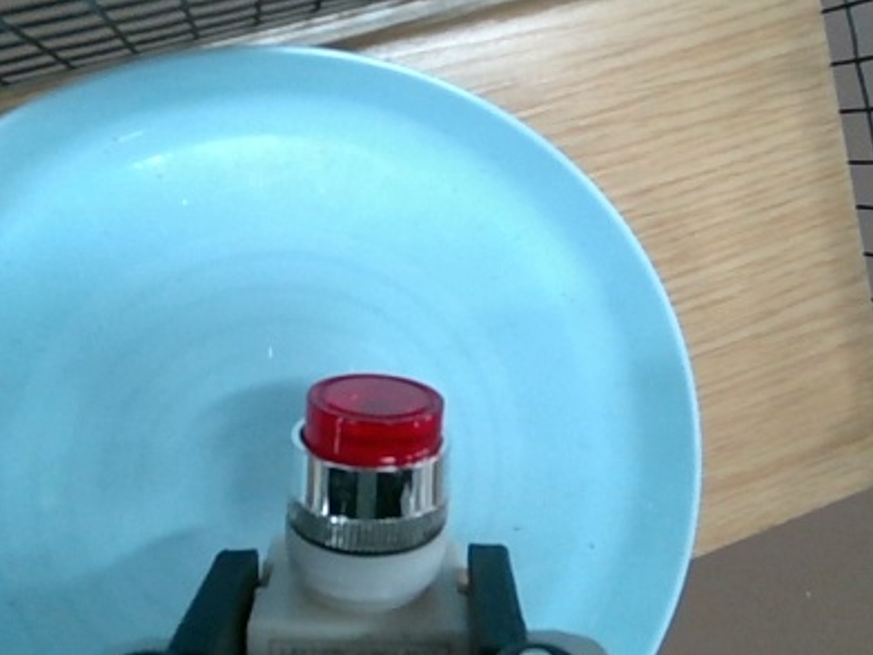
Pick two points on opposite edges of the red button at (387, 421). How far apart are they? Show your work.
True size ≈ 2.2 cm
Edges: (306, 421), (442, 421)
Size in pixels = 442 - 306 = 136 px
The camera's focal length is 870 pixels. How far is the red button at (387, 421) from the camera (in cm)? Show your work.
Distance from the camera = focal length · true size / size in pixels = 870 · 2.2 / 136 = 14.1 cm
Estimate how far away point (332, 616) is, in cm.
13.7
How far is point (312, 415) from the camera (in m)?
0.140
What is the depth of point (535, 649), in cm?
11.9
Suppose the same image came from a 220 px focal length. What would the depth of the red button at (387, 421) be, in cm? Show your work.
Distance from the camera = focal length · true size / size in pixels = 220 · 2.2 / 136 = 3.6 cm
